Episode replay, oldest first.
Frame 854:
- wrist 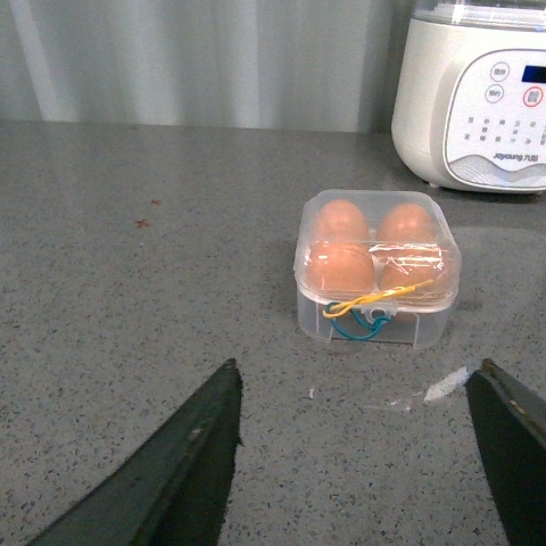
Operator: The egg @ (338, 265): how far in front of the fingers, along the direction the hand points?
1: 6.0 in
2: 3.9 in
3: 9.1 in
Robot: 1: 6.0 in
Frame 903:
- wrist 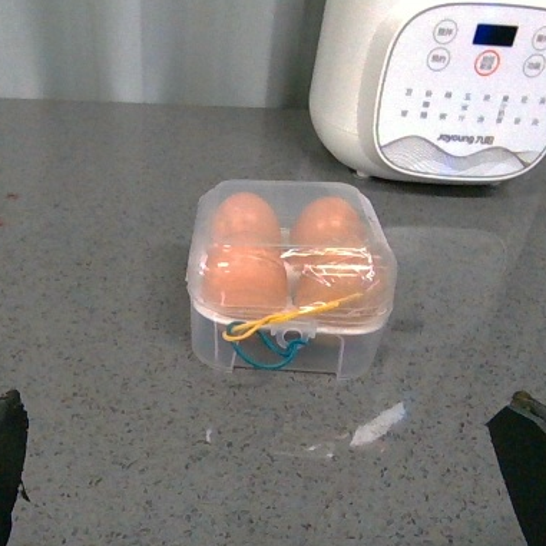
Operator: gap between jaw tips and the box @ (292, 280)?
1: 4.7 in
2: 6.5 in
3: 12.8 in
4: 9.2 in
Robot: 2: 6.5 in
